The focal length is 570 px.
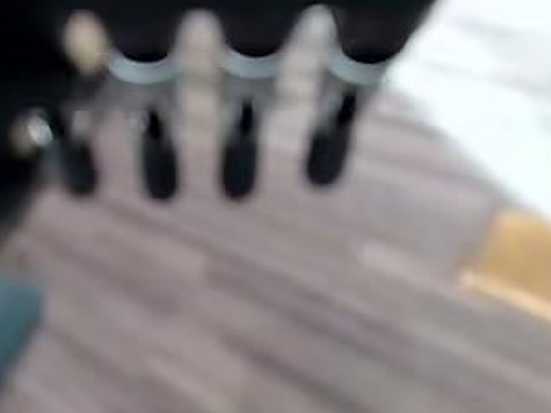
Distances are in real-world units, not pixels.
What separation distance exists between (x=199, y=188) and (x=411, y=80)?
31.3 cm

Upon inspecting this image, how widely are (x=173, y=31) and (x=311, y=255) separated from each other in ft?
1.943

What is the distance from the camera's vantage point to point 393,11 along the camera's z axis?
4.26 inches

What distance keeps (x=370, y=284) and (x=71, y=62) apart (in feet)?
1.952

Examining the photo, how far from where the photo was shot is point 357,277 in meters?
0.665

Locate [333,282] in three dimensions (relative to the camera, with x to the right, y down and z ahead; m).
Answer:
(0.067, 0.089, 0.669)

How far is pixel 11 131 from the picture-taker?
0.272 feet

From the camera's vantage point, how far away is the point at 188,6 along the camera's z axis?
0.099 metres

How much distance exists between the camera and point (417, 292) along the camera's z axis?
0.633 m

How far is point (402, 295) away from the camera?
0.636m

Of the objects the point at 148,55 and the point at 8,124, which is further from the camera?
the point at 148,55

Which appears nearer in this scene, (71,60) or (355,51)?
(71,60)

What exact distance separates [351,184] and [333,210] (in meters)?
0.041

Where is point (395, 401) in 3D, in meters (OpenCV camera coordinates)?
(0.122, 0.198, 0.580)

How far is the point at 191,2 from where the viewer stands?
9.9cm

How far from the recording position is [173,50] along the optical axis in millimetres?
136

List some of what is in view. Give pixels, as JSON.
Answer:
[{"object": "small tan square", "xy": [533, 262]}]
